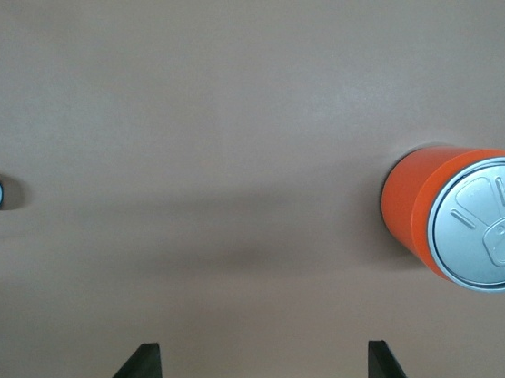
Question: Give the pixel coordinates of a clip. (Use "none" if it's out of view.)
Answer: none

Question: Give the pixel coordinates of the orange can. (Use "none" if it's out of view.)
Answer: (467,218)

